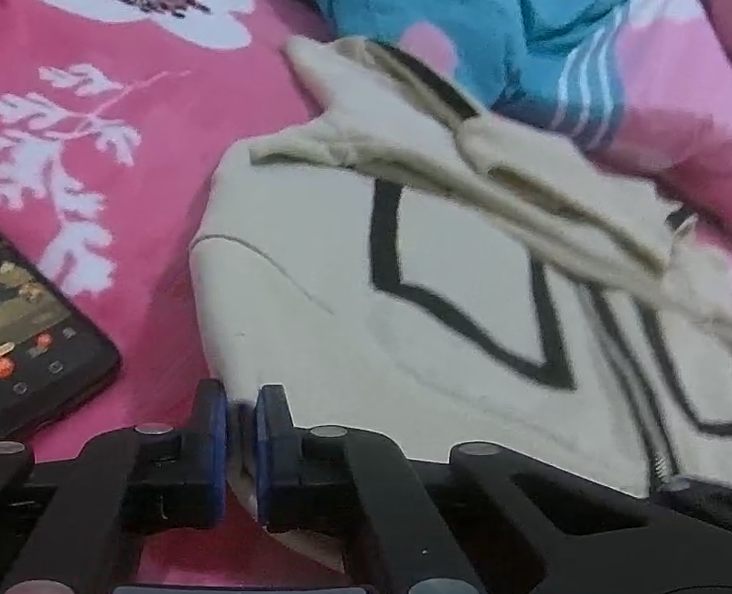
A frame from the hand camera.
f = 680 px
**Of the two, the surface at (43,439) and the surface at (531,379), which one is farther back?
(A) the surface at (43,439)
(B) the surface at (531,379)**
(B)

**The surface at (36,228) or the surface at (414,206): which one is farther away from the camera?
(A) the surface at (414,206)
(B) the surface at (36,228)**
(A)

**What's the front-to-back distance from the surface at (67,260) to the surface at (662,68), relative to the camera?
(A) 30.7 inches
(B) 47.4 inches
(C) 19.9 inches**
(C)

**Tell me the distance from the viewpoint to the surface at (11,46).
(A) 44.3 inches
(B) 12.9 inches
(C) 6.9 inches
(D) 23.9 inches**
(B)

